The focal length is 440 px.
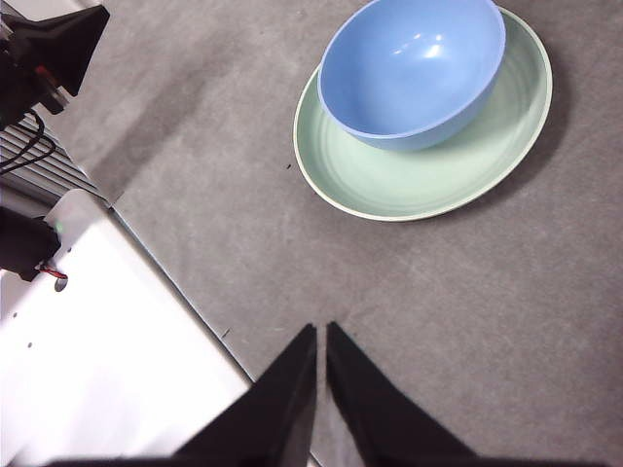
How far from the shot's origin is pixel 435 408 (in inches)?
11.17

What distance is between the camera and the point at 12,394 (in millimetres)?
447

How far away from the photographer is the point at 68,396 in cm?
41.4

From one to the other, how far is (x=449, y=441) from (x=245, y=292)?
317mm

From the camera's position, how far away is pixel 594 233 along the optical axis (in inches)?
11.00

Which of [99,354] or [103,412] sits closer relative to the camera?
[103,412]

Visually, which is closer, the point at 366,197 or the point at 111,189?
the point at 366,197

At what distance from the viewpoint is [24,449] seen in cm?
41.4

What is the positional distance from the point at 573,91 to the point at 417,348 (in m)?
0.22

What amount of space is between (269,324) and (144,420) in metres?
0.14

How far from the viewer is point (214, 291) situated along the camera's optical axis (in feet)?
1.28

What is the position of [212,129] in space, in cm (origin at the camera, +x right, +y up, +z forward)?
(-11.2, 10.8, 46.4)

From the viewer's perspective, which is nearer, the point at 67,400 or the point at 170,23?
the point at 67,400

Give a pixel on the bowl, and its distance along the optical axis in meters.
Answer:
(414, 68), 0.370 meters

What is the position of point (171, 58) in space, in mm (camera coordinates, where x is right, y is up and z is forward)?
(-180, 212, 538)

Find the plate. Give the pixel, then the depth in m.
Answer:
[409,179], 0.346 m

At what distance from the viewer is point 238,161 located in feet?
1.42

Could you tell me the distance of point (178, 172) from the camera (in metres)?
0.46

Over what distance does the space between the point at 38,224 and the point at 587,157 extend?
0.52 metres
